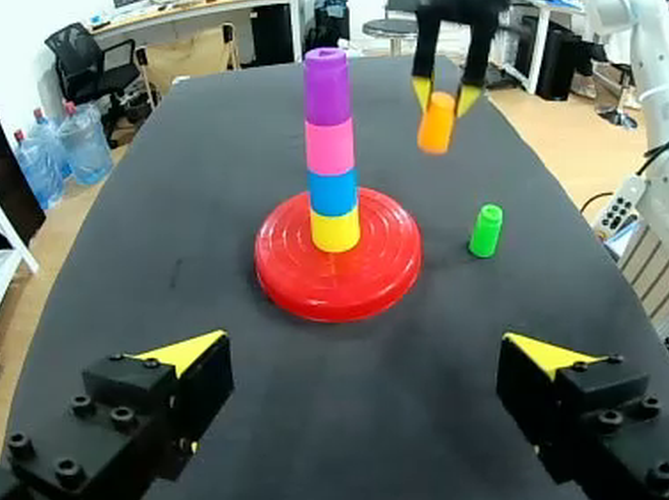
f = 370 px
**Suppose something hits the purple cylinder located at x=323, y=66 on the side opposite the green cylinder located at x=490, y=220. Does the purple cylinder located at x=323, y=66 move left or right in the image?**
right

**Plotting raw top-origin pixel (x, y) centers on a standard y-up chart, which point sits nearer the chart's bottom, the green cylinder located at x=490, y=220 or the purple cylinder located at x=323, y=66?**
the purple cylinder

**A point further along the ray from the purple cylinder located at x=323, y=66 past the orange cylinder located at x=439, y=119 lies on which side of the orange cylinder located at x=439, y=119, left or right?**
right

**Is the orange cylinder located at x=439, y=119 lost if only the right half of the frame is kept?**
no

